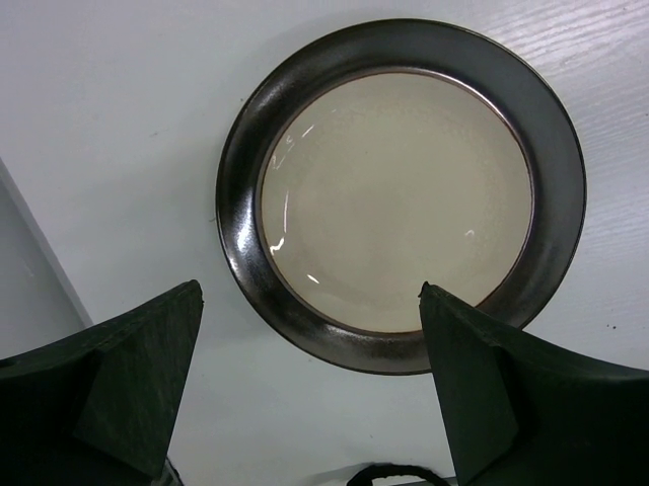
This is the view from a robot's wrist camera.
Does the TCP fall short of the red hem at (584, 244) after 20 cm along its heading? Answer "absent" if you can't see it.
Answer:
absent
what's the forward distance to the brown-rim plate at (401, 192) from the fingertips along the tool axis
Report lengths in cm. Use a full sentence. Answer "absent" if you can't see it.
Answer:
The forward distance from the fingertips along the gripper's pointing direction to the brown-rim plate at (401, 192) is 11.6 cm.
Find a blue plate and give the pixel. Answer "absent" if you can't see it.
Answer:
absent
